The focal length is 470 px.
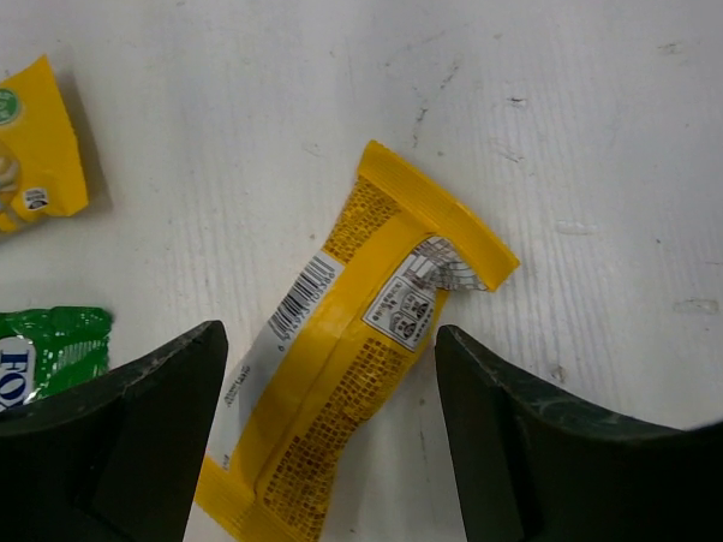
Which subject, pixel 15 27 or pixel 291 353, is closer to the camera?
pixel 291 353

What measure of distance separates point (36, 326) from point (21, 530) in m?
0.136

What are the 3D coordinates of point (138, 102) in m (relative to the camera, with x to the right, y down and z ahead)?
(-0.092, -0.070, 0.192)

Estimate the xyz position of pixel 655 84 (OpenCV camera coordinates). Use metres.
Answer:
(0.105, -0.066, 0.172)

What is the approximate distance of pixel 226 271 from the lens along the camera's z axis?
0.180 metres

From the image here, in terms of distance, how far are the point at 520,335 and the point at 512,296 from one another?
14mm

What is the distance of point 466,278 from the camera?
5.82 inches

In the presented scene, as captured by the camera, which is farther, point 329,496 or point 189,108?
point 189,108

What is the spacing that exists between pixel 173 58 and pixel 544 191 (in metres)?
0.157

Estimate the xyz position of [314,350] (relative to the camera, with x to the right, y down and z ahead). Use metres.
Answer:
(-0.015, 0.025, 0.147)

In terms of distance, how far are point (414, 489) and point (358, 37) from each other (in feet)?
0.560

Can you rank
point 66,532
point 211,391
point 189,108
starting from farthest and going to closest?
point 189,108
point 211,391
point 66,532

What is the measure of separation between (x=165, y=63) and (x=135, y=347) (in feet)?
0.385

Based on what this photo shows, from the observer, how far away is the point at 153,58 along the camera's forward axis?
0.194 meters

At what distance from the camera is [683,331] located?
0.530 feet

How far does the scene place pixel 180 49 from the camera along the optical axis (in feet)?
0.633

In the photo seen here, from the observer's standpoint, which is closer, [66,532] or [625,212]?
[66,532]

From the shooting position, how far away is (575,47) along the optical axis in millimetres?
176

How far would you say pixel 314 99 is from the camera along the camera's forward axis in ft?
0.605

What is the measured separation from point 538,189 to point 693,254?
0.184ft

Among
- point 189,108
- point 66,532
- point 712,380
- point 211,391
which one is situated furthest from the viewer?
point 189,108

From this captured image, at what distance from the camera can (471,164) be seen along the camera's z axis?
175 millimetres

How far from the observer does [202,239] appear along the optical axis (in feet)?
0.600
